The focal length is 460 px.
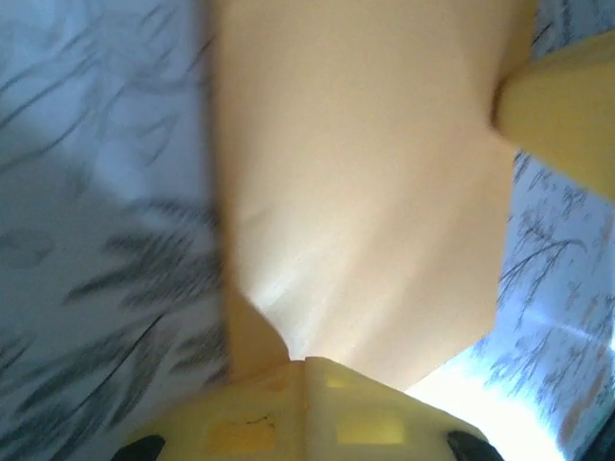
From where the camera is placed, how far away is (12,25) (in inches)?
1.83

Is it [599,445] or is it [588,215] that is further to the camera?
[599,445]

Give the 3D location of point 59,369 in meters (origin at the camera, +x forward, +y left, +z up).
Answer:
(0.061, 0.034, -0.019)

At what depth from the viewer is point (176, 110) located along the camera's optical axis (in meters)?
0.061

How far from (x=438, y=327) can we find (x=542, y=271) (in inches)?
2.80

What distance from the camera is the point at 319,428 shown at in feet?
0.215

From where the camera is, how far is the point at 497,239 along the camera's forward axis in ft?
0.462

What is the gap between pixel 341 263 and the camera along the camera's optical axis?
94 millimetres

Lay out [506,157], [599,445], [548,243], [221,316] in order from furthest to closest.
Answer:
[599,445], [548,243], [506,157], [221,316]

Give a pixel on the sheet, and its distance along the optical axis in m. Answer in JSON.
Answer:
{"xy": [362, 170], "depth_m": 0.090}

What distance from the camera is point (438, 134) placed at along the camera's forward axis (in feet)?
0.341

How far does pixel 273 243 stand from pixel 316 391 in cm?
2.6

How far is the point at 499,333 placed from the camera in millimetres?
165

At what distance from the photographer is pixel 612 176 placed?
0.320 ft

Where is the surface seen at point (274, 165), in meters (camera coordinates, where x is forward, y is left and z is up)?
(0.075, 0.006, 0.011)

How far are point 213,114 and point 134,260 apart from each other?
2.4 centimetres

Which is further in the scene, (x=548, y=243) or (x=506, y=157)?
(x=548, y=243)

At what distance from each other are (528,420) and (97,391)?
0.219 meters
